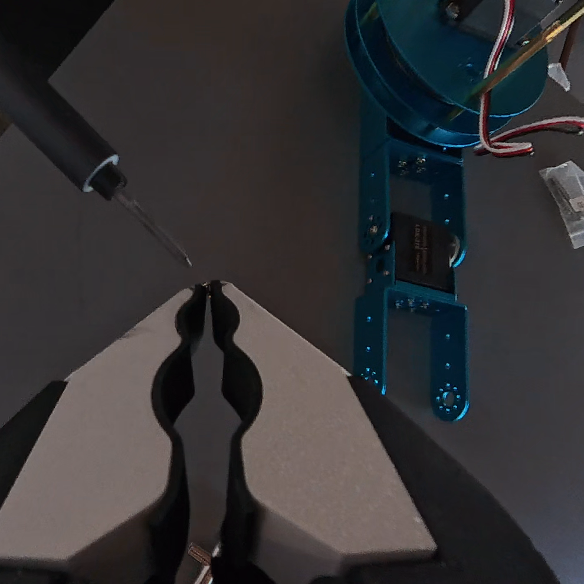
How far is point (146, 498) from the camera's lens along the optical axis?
67 mm

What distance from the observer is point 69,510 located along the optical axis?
6.3 cm

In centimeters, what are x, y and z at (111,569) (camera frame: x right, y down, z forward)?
(-2.5, 3.9, 6.0)

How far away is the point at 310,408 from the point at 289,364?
0.045ft

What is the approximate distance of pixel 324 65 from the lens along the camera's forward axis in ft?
1.057

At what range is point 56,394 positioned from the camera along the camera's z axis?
3.33 inches

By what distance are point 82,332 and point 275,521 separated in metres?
0.169

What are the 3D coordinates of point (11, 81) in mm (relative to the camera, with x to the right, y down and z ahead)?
(-81, -60, 131)

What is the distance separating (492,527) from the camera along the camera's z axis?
0.071 meters

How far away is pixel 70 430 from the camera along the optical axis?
0.077m

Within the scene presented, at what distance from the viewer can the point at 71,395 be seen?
8.5 cm

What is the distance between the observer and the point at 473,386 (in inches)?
12.07

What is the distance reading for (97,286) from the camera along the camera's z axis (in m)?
0.216

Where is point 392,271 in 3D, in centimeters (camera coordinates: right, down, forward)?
(5.1, -0.9, 27.0)
